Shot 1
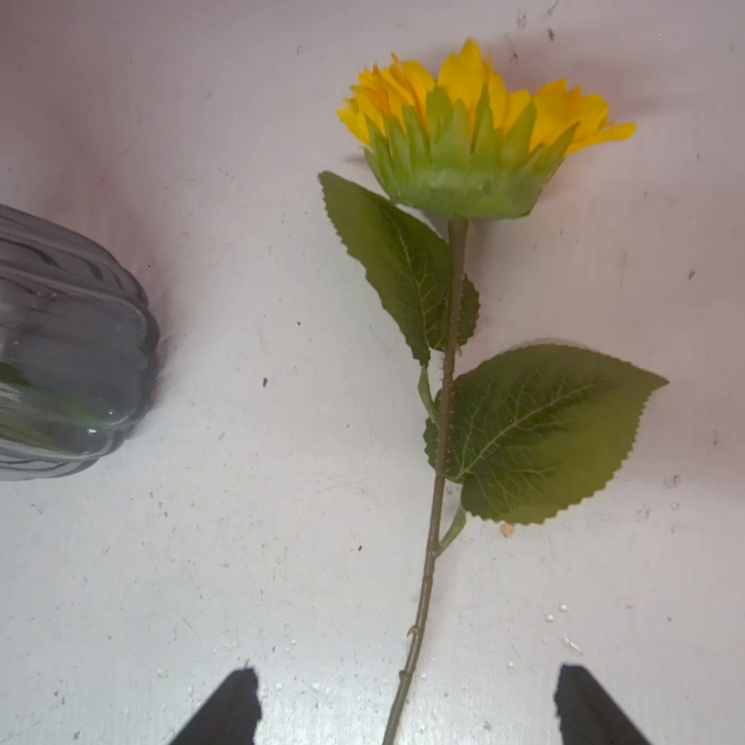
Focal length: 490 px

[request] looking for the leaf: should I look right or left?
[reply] Right
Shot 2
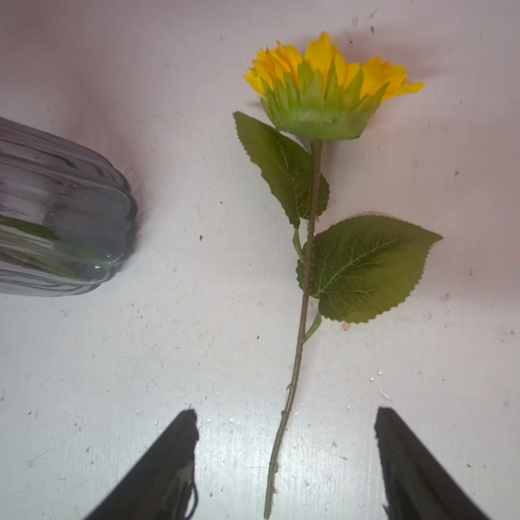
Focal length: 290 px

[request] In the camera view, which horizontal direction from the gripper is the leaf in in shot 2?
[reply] Right
